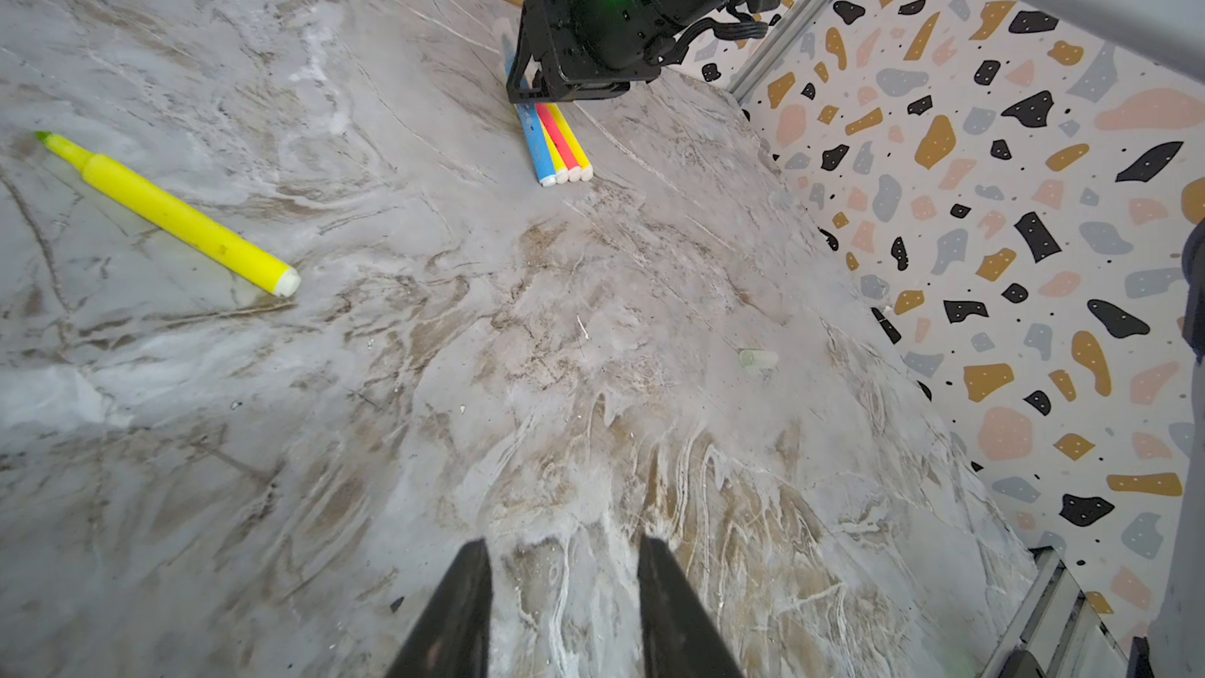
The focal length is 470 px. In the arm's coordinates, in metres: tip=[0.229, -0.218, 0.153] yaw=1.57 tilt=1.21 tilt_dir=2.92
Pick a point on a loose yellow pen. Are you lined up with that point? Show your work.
Loose yellow pen: at (174, 216)
Spot straight below the gripper: (384, 647)
Error right in the image ~ -0.135 m
Error up in the image ~ 0.151 m
Image right, in the arm's axes = (cos(yaw), sin(yaw)) = (cos(1.57), sin(1.57)) = (0.001, 1.000)
Image up, in the arm's axes = (-sin(yaw), cos(yaw)) = (-1.000, 0.001)
Move = error right * image right + error up * image up = -0.135 * (0.001, 1.000) + 0.151 * (-1.000, 0.001) = (-0.151, -0.135) m
Goal = tip + move = (0.229, -0.218) + (-0.151, -0.135) = (0.078, -0.353) m
Distance to move = sqrt((-0.151)**2 + (-0.135)**2) = 0.203 m
Lined up (within 0.02 m)? 0.203 >= 0.02, so no
